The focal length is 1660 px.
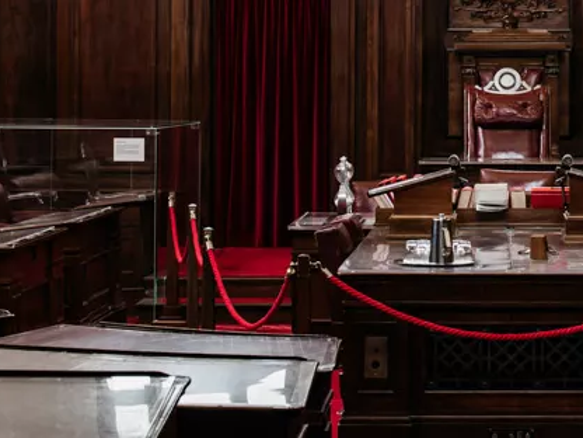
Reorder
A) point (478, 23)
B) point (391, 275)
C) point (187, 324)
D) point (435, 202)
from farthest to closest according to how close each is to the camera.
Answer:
1. point (478, 23)
2. point (187, 324)
3. point (435, 202)
4. point (391, 275)

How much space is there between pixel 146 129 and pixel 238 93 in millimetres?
3771

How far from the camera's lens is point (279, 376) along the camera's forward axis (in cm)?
293

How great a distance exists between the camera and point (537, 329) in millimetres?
5263

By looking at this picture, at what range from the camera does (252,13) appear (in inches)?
447

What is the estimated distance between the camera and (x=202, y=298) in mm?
7755

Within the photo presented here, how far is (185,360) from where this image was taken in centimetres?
311

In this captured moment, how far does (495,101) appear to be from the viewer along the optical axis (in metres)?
10.6

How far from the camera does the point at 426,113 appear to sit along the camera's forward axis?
37.1 ft

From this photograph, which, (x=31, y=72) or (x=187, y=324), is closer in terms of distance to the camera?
(x=187, y=324)

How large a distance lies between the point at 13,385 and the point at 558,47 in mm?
8596

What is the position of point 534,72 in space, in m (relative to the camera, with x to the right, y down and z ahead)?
(1.58, -0.96, 10.78)

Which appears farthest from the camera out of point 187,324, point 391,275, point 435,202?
point 187,324

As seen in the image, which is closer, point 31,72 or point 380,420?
point 380,420

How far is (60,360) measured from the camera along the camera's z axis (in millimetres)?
3048

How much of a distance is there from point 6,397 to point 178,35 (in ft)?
28.6

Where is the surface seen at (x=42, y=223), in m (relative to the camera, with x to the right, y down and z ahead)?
(-1.07, 0.02, 7.43)

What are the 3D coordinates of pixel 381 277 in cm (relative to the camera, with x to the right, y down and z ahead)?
(29, 18, 528)

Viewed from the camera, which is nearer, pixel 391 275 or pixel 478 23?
pixel 391 275

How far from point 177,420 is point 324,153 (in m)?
8.82

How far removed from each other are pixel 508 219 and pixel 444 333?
1.96m

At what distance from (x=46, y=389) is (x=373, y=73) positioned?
876 cm

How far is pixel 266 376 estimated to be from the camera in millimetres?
2928
